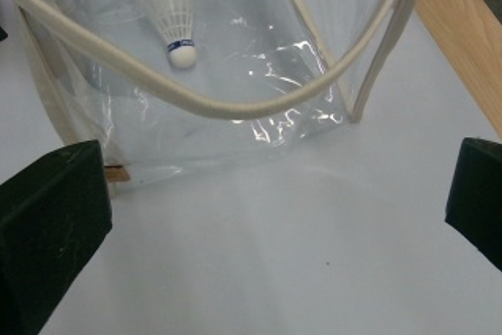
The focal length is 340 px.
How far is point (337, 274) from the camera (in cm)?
28.8
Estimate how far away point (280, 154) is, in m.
0.320
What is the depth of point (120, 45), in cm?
35.6
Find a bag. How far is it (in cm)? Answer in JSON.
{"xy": [283, 35], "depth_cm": 35.9}
